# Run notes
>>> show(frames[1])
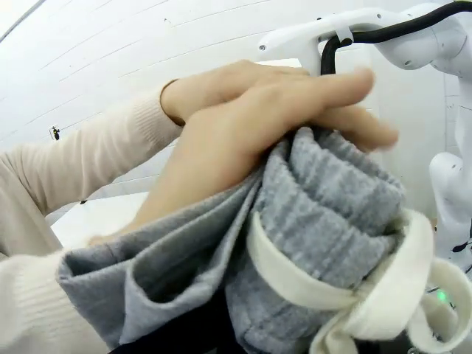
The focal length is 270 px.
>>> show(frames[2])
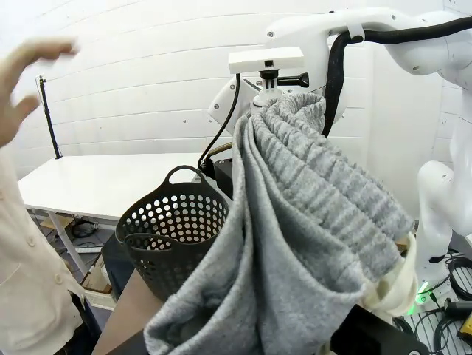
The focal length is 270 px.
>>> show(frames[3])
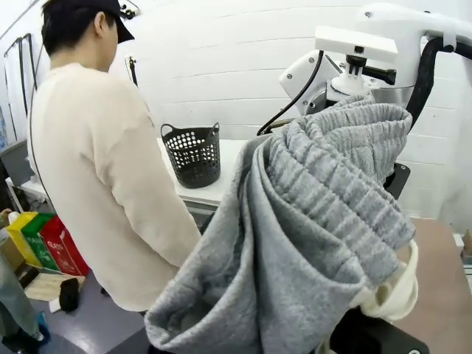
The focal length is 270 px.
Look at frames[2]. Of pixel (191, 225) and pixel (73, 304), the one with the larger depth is pixel (191, 225).
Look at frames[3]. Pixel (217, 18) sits 1.48 m from the camera.
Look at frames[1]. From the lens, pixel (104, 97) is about 1.67 m away.
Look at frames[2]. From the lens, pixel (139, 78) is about 1.57 m away.
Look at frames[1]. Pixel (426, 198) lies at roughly 1.65 m from the camera.
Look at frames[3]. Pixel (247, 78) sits 1.63 m from the camera.
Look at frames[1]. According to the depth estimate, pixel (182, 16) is 1.41 m from the camera.
